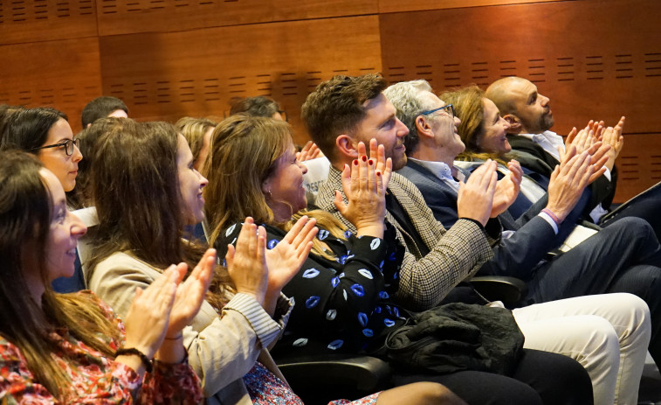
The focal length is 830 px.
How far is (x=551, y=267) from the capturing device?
298 cm

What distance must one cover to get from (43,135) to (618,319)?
76.7 inches

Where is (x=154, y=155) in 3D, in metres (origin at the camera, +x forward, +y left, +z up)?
(1.86, 0.40, 0.11)

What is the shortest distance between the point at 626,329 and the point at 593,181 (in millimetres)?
1059

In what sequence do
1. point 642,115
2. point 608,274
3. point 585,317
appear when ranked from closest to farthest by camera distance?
1. point 585,317
2. point 608,274
3. point 642,115

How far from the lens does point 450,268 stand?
7.69 ft

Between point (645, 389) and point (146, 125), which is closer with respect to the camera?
point (146, 125)

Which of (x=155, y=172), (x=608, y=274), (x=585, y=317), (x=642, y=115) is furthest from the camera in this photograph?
(x=642, y=115)

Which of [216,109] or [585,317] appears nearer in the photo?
[585,317]

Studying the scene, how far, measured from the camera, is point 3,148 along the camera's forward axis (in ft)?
8.68

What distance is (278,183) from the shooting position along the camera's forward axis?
2.24 metres

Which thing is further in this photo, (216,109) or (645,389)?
(216,109)

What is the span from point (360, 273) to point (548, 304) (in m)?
0.90

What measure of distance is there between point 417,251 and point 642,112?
131 inches

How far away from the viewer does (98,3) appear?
553 cm

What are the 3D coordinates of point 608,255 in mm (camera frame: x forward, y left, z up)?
(2939, -988, -190)

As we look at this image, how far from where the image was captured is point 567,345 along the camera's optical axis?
2.34 metres

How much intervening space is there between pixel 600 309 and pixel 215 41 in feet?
11.7

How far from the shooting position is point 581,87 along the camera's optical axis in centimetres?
530

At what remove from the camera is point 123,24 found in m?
5.51

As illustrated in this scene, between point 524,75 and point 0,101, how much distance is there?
355cm

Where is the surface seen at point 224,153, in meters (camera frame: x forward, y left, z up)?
(2.22, 0.28, 0.13)

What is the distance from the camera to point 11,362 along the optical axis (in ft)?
4.10
